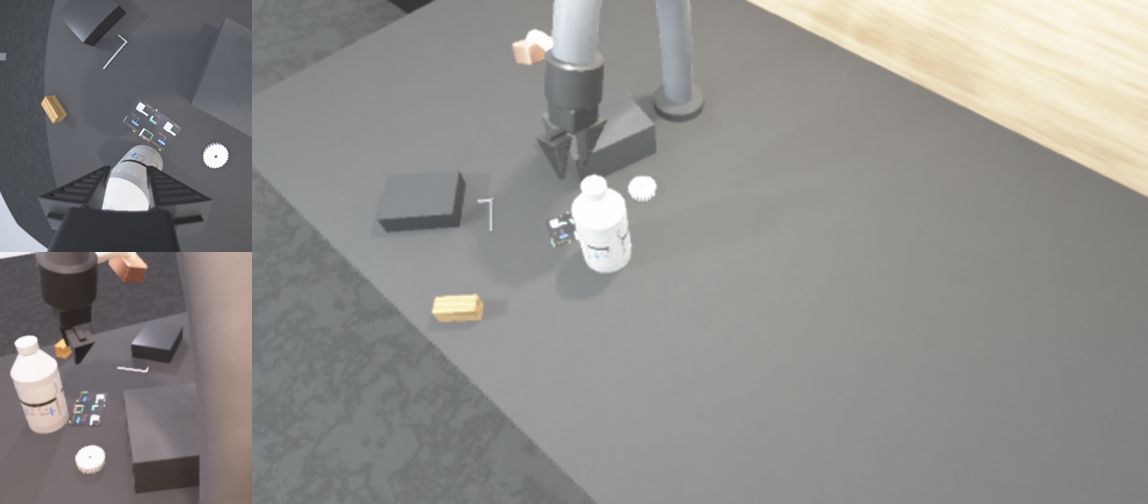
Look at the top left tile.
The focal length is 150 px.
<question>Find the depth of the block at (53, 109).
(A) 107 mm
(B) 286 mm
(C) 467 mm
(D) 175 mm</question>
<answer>B</answer>
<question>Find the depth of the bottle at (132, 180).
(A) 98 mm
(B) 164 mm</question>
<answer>B</answer>
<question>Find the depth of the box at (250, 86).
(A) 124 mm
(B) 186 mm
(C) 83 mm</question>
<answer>A</answer>
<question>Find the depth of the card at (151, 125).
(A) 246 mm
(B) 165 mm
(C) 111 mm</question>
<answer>A</answer>
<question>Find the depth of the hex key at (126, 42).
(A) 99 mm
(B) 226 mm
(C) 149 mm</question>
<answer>B</answer>
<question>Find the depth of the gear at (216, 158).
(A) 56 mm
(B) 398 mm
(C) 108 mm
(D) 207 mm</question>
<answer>D</answer>
